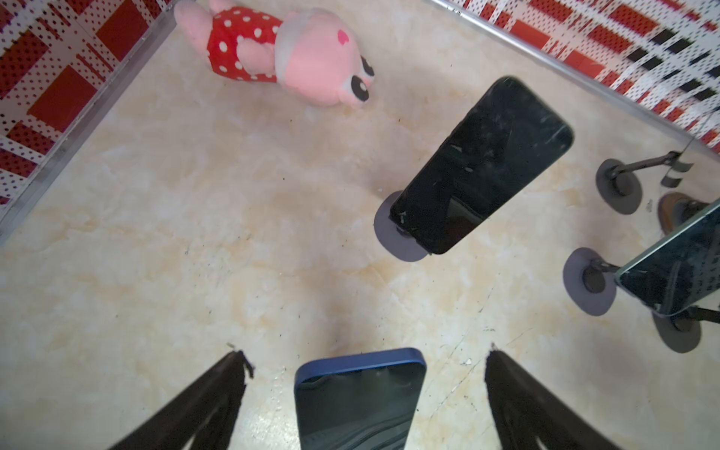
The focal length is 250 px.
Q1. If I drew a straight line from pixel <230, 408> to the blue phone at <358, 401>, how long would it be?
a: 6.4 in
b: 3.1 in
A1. b

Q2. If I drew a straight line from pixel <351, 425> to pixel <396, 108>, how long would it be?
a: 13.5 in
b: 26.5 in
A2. a

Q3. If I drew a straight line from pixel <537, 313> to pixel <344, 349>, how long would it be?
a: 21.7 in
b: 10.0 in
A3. b

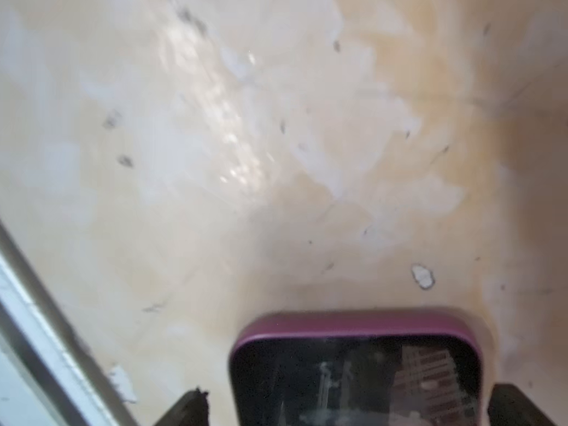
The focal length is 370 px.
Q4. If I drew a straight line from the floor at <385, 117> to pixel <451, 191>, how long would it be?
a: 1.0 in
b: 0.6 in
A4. a

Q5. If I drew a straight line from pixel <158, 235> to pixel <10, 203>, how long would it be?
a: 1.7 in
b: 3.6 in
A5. a

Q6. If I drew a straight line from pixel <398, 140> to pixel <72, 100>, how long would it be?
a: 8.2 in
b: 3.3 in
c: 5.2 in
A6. b

